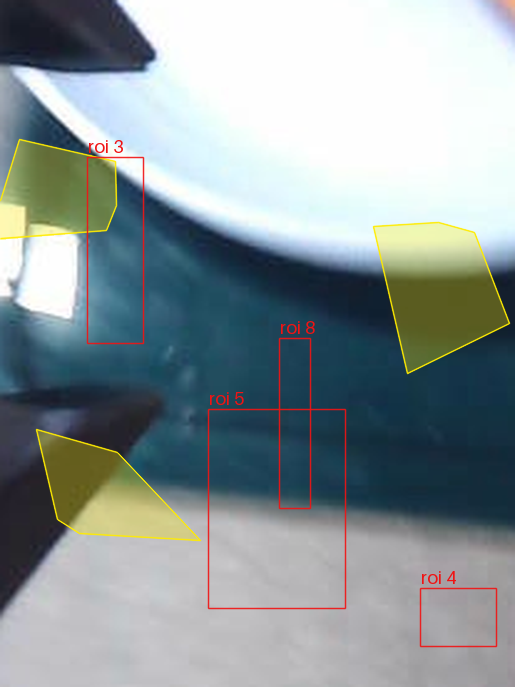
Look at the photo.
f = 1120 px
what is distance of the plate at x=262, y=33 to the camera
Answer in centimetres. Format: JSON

{"value_cm": 24}

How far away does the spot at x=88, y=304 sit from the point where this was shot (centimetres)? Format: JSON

{"value_cm": 23}

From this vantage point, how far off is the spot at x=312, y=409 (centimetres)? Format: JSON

{"value_cm": 23}

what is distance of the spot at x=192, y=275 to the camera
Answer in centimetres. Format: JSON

{"value_cm": 23}

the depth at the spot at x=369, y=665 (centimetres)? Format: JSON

{"value_cm": 22}

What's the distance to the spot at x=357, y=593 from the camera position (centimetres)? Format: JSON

{"value_cm": 22}

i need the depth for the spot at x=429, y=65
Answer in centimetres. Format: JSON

{"value_cm": 23}

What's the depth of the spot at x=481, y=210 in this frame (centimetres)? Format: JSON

{"value_cm": 22}

